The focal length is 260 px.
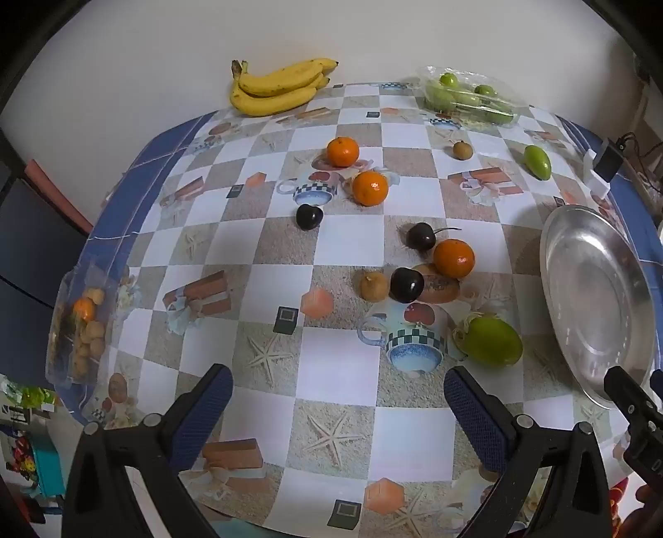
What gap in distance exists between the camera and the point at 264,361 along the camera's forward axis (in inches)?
8.47

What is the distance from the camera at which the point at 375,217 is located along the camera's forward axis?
0.257 meters

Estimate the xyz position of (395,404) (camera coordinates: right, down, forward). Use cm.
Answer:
(4.8, 9.0, 18.5)

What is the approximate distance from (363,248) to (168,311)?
23.2 centimetres

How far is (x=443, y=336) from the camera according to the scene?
20.0 centimetres

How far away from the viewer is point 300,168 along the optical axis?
305mm

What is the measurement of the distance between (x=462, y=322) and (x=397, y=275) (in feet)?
0.235

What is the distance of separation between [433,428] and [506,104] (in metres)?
0.455

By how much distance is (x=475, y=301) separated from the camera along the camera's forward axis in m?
0.207

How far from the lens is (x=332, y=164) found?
0.298 metres

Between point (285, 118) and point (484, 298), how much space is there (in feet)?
1.371

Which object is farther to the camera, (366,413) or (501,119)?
(501,119)

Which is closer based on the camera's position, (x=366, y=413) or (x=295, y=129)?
(x=366, y=413)

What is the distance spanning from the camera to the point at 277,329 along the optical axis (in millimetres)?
224

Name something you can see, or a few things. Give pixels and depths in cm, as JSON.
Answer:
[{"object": "small brown fruit", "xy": [462, 149], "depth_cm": 25.7}, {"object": "loose green fruit", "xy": [538, 162], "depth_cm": 23.1}, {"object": "large green fruit", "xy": [492, 339], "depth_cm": 16.5}, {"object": "stemmed dark plum", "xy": [419, 236], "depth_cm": 22.1}]

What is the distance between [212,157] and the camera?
358mm

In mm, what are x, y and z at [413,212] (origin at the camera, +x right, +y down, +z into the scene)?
(82, -83, 252)

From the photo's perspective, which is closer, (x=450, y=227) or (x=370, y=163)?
(x=450, y=227)
